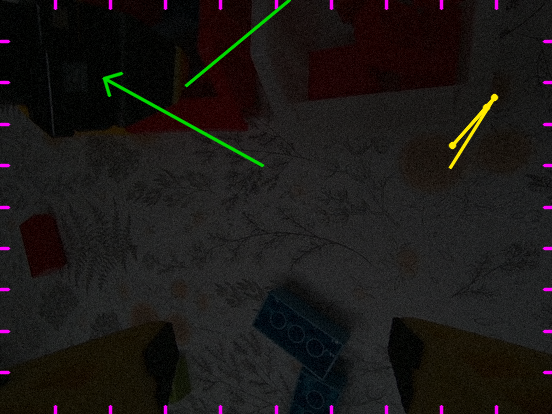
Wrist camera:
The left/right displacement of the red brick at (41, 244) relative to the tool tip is 25.9 cm to the left.
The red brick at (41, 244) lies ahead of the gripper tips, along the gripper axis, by 24.6 cm.
